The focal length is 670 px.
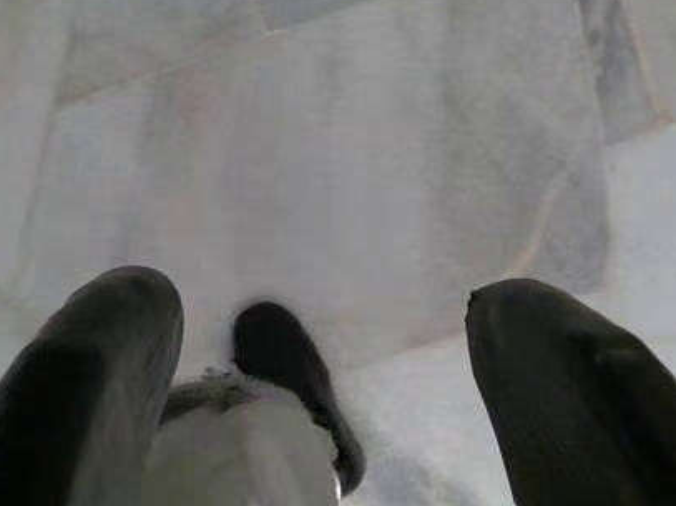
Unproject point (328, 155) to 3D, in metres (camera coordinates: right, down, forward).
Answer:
(-0.011, -0.093, 0.640)

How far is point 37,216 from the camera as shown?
2.107ft

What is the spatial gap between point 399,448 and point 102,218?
364 mm

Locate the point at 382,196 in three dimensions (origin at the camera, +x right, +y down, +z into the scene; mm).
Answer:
(41, -54, 641)

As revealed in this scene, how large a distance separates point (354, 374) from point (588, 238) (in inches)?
10.05

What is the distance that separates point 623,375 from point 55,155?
25.82 inches

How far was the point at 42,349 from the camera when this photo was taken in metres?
0.071

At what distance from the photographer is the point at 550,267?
64.5 cm

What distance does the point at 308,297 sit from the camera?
25.32 inches

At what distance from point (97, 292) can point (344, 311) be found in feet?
1.835

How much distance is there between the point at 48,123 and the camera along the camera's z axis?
0.639m

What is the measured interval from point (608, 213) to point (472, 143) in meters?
0.143

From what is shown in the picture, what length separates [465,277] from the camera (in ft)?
2.112

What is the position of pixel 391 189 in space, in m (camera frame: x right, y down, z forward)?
(0.049, -0.060, 0.641)

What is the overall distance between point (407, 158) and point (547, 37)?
17.2cm

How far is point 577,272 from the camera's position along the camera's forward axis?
646 millimetres

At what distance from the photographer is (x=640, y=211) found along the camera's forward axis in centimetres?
64.6

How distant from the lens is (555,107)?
643mm
